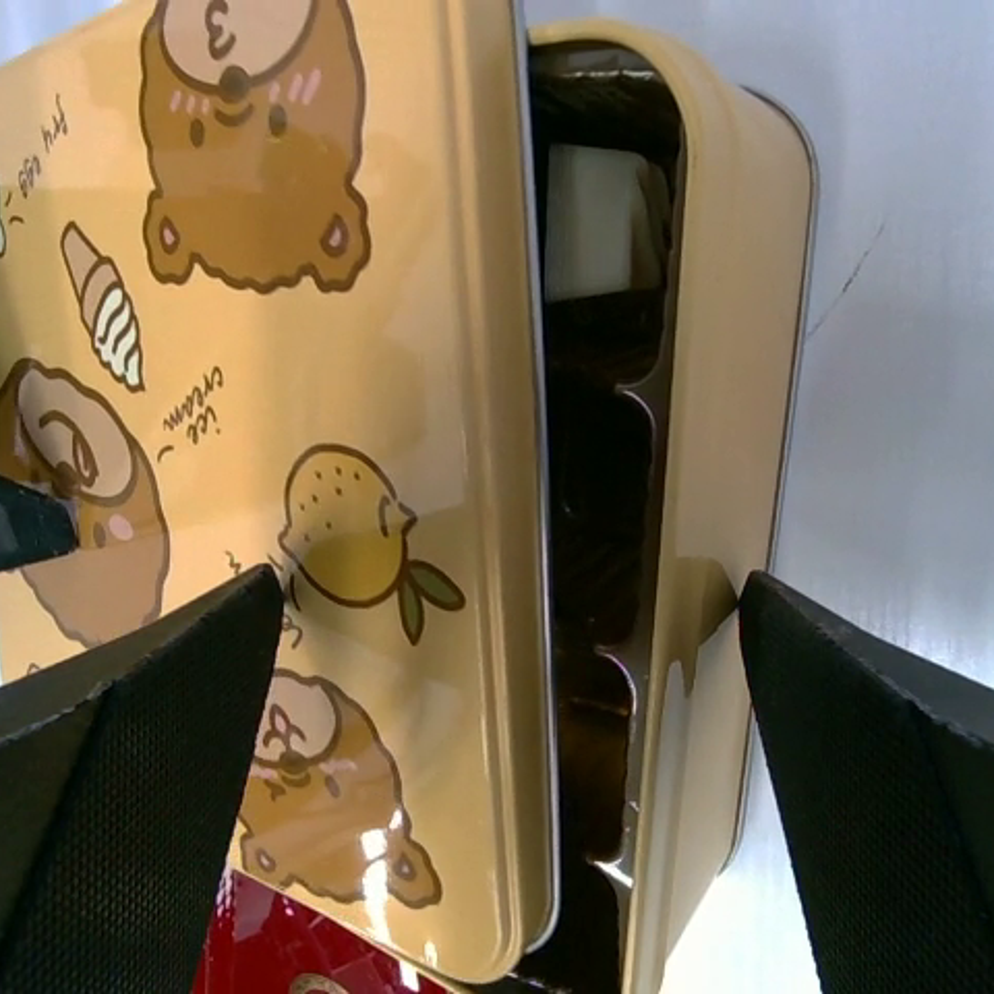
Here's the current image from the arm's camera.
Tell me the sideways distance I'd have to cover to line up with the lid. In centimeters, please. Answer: left: 4.5
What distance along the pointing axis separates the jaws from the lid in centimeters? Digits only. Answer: 3.9
